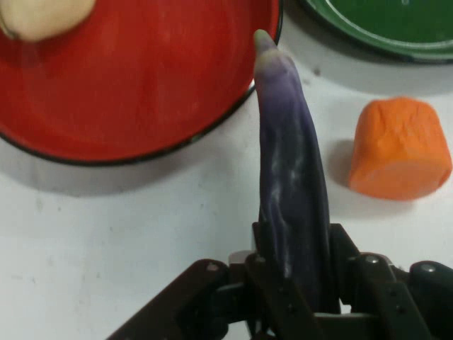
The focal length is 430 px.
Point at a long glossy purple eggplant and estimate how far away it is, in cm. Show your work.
Position in the image: (293, 195)
Opposite edges: (260, 175), (322, 168)
Size in the image = √((322 - 260)² + (175 - 168)²) = 62 px
Physical size ≈ 2.5 cm
Depth = focal length × physical size / size in the image = 430 × 2.5 / 62 = 17.3 cm
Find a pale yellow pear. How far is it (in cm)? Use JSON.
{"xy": [29, 20], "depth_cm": 31.5}
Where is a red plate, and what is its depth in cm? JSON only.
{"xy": [129, 86], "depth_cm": 33.2}
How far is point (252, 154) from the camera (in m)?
0.307
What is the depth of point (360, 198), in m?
0.291
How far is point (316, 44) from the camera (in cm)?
33.2
